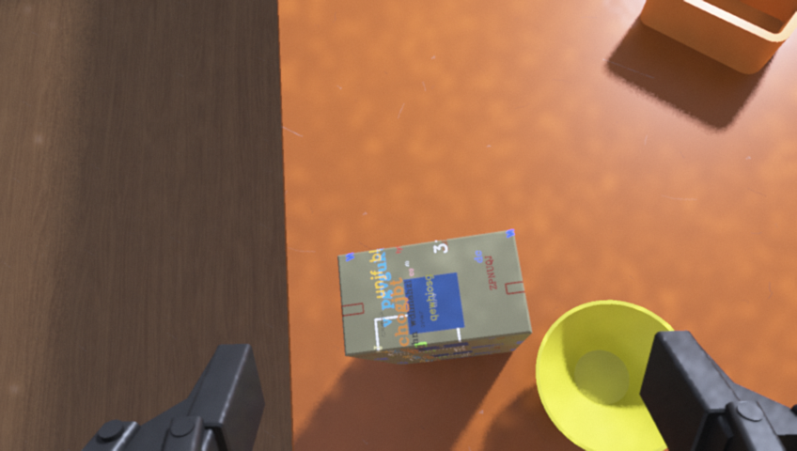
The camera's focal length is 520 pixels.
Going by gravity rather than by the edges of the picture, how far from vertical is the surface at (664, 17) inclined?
About 0°
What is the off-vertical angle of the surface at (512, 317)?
About 90°
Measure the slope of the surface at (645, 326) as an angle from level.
About 57°
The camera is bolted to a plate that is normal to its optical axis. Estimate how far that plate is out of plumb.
About 71°
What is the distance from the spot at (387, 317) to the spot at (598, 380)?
About 17.1 centimeters
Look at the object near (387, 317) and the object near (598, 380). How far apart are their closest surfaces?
About 1.1 centimeters
